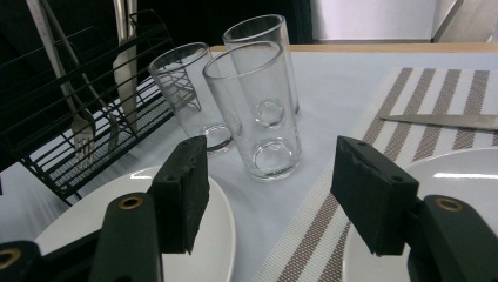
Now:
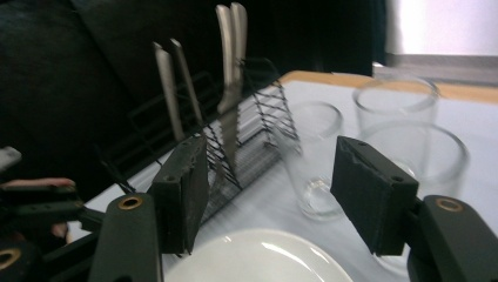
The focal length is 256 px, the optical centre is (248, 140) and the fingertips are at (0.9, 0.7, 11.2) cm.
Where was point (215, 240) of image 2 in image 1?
[116, 179]
